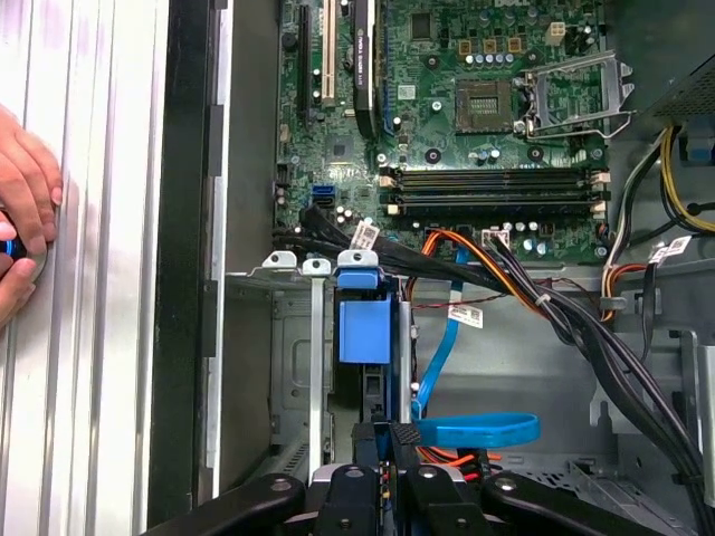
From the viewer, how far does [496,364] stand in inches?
13.32

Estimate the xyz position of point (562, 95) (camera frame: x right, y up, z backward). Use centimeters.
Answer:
(15.6, 13.5, -33.2)

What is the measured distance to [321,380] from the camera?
192mm

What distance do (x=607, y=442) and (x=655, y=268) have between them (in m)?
0.147

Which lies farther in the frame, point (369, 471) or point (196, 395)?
point (196, 395)

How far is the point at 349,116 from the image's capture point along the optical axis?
34.8cm

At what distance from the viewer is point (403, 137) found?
0.341 metres

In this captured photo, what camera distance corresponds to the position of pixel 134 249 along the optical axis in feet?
1.236

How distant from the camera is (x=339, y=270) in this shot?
19.5 cm

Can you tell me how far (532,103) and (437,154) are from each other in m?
0.079

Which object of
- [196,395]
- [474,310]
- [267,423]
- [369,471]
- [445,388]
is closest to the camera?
[369,471]

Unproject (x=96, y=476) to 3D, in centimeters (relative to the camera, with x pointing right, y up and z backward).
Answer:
(-21.5, -16.8, -36.3)

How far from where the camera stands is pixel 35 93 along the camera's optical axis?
1.310ft

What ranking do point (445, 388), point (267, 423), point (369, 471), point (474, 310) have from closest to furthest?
point (369, 471) → point (474, 310) → point (267, 423) → point (445, 388)

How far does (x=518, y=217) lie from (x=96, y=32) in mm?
405

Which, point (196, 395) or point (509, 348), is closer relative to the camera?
point (196, 395)

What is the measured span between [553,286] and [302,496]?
28.0 centimetres

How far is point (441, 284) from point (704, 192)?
0.676 ft

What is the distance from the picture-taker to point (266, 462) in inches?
11.78

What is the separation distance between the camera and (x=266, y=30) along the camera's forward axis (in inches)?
12.40

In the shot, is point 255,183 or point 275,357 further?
point 275,357

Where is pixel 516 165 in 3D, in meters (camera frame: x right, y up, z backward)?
(0.121, 0.081, -0.331)

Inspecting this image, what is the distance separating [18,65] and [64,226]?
161mm
